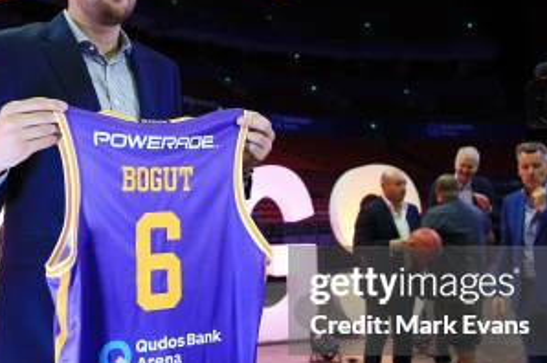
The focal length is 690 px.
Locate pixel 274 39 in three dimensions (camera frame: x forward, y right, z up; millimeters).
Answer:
(23729, -4, 4884)

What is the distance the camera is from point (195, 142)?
6.76ft

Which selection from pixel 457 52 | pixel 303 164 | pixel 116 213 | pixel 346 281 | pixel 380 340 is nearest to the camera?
pixel 116 213

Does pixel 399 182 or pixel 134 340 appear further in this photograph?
pixel 399 182

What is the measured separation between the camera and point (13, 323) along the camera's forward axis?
1.70 meters

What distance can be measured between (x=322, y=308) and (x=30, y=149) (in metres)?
7.23

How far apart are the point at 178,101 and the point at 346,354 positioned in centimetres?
634

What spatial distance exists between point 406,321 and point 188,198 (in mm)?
4691

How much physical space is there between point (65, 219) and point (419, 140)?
27043mm

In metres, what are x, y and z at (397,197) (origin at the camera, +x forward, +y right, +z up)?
(6.23, 1.07, -0.14)

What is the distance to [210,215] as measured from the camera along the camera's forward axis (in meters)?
2.11

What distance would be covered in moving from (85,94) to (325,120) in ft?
79.2

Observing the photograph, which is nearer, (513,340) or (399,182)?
(399,182)

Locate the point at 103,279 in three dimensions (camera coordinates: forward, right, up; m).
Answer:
(1.82, -0.46, -0.27)

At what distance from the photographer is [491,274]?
256 inches

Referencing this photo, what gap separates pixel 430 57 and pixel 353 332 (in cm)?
1989

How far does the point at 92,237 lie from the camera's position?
70.9 inches

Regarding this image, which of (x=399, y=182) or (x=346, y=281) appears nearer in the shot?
(x=399, y=182)

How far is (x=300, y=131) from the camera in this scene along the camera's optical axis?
969 inches

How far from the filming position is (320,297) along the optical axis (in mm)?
8612

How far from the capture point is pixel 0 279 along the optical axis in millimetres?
1743

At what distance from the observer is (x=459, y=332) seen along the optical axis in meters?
6.36

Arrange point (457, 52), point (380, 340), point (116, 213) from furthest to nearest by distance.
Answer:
point (457, 52) > point (380, 340) > point (116, 213)
